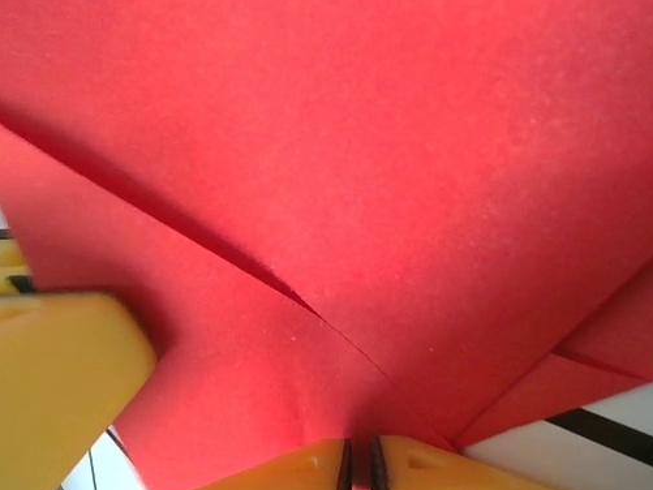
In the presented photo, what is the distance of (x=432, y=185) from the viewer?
0.230 ft

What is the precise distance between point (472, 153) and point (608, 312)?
0.03 m

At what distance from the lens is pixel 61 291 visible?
9.2 centimetres

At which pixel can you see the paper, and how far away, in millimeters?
(432, 138), 69 millimeters

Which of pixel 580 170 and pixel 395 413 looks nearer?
pixel 580 170

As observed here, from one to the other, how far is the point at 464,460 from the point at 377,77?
0.06 meters

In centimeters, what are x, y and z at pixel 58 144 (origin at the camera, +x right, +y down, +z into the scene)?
(-4.5, -1.7, 8.9)

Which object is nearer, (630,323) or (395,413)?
(630,323)

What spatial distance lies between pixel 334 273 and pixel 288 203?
13 millimetres

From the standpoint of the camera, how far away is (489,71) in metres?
0.06

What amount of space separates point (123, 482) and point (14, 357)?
19.0cm

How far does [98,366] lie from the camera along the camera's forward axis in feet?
0.27

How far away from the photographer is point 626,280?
0.06m

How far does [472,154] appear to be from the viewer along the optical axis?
0.07 meters

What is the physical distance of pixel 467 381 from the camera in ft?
0.25

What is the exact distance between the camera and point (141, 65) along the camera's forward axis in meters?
0.08

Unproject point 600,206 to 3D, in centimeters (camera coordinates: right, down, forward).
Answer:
(3.3, -0.5, 6.1)
